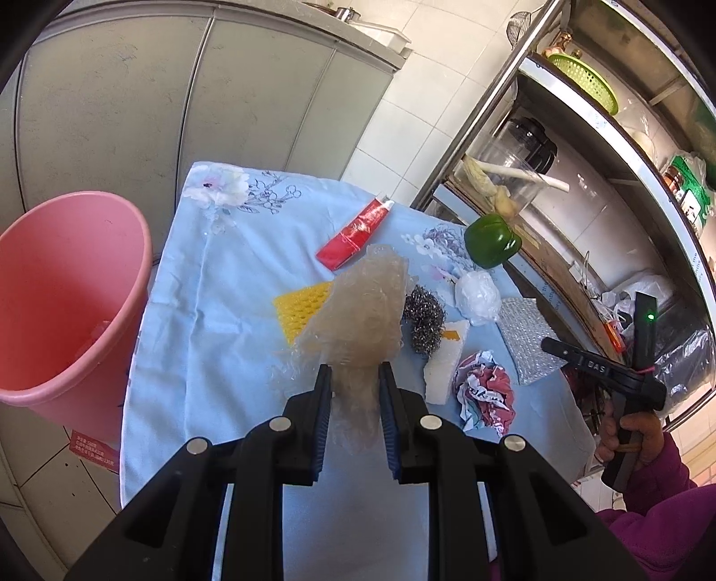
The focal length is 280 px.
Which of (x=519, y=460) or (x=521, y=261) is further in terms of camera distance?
(x=521, y=261)

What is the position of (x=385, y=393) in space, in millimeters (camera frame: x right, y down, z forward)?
(10, 33, 95)

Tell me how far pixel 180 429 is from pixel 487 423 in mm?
219

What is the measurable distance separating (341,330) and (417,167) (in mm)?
1014

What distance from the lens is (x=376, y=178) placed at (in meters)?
1.061

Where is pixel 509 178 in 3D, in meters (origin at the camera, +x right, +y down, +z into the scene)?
(0.389, -0.316, 0.570)

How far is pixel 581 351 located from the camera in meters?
0.213

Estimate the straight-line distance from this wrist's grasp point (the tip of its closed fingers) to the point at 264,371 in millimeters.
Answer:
72

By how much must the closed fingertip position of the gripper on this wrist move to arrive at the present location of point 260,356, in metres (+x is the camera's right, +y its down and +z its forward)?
(-0.064, 0.001, 0.044)

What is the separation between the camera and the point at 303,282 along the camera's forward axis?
0.233 meters

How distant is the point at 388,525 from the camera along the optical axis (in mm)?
132

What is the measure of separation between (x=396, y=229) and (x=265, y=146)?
55.8cm

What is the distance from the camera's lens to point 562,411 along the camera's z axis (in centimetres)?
28.5

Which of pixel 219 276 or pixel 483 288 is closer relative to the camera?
pixel 219 276

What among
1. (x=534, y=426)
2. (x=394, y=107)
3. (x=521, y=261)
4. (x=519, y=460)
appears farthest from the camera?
(x=394, y=107)

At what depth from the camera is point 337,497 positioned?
13.5cm

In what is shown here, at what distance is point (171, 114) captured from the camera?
366mm

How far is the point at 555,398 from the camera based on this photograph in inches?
11.63

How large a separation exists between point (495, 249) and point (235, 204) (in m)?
0.369

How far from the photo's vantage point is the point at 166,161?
44.9 centimetres

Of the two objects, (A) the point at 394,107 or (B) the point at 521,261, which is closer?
(B) the point at 521,261

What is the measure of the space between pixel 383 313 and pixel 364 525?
0.131 metres

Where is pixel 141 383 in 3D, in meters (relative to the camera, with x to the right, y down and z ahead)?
(-0.122, 0.045, 0.116)

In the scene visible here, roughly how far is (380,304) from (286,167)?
0.866 meters

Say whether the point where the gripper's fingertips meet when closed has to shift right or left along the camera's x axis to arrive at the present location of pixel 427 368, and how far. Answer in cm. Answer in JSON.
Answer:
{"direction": "right", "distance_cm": 6.0}

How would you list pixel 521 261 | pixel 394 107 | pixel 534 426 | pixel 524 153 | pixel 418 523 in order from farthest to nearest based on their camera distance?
pixel 394 107, pixel 524 153, pixel 521 261, pixel 534 426, pixel 418 523

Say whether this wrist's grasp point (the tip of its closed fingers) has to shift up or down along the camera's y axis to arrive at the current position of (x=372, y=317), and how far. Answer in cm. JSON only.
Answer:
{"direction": "up", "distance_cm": 2.9}
